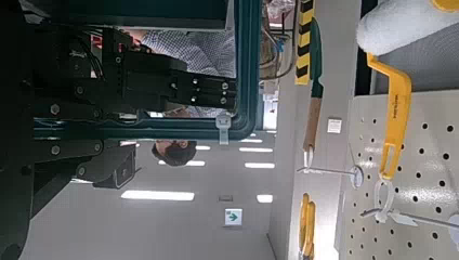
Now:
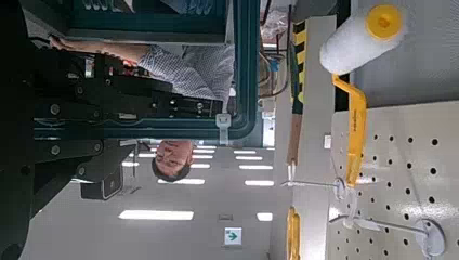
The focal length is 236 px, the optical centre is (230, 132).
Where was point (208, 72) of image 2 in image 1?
[213, 51]
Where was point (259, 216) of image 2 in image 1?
[259, 197]
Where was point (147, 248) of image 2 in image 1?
[149, 227]
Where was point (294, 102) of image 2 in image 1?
[314, 85]
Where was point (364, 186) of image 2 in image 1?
hidden
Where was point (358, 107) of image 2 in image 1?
[401, 91]
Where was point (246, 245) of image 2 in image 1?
[246, 225]
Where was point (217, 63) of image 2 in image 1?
[222, 42]
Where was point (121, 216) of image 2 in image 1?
[123, 196]
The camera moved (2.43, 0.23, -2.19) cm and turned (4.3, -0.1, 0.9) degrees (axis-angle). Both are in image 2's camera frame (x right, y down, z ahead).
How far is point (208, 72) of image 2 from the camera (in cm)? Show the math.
In image 1: (213, 51)
Lens distortion: small
Corrected for the turn = (213, 51) rotated by (-4.3, 0.1, -0.9) degrees = (213, 71)
Shift in x = 213 - 208 = 5 px, too small to triangulate
Depth: about 112.0 cm
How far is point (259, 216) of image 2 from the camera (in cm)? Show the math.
In image 1: (259, 197)
Lens distortion: small
Corrected for the turn = (259, 197) rotated by (-4.3, 0.1, -0.9) degrees = (261, 216)
Shift in x = 261 - 259 = 2 px, too small to triangulate
Depth: about 330.0 cm
